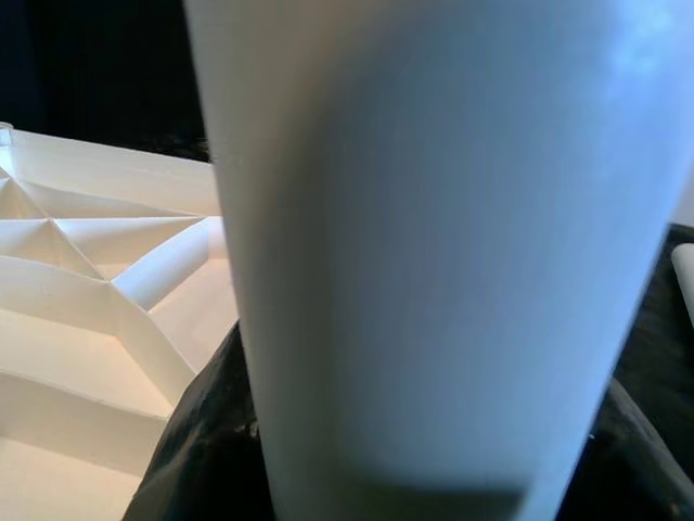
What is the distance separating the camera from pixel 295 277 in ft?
0.175

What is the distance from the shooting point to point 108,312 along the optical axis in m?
0.216

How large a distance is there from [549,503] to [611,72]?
0.055m

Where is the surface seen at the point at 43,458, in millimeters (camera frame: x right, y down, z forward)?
(-103, 69, 150)

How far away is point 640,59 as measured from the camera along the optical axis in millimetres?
44

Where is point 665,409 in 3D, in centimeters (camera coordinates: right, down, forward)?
(16.8, 8.0, 22.8)

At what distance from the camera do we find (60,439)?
155 millimetres

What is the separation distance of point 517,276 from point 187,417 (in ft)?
0.158

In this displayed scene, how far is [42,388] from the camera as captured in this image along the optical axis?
0.539 feet

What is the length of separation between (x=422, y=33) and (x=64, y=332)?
0.225 m

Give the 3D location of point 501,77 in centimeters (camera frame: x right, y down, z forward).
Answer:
(1.5, -1.7, 4.2)

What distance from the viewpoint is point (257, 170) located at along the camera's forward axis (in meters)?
0.053

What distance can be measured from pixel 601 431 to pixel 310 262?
0.047 m

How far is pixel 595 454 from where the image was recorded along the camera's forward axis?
60 millimetres

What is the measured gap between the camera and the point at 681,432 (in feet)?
0.699

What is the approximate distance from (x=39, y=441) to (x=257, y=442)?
0.140 metres

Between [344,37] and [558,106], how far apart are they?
2.2 centimetres

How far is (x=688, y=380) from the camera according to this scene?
256 millimetres
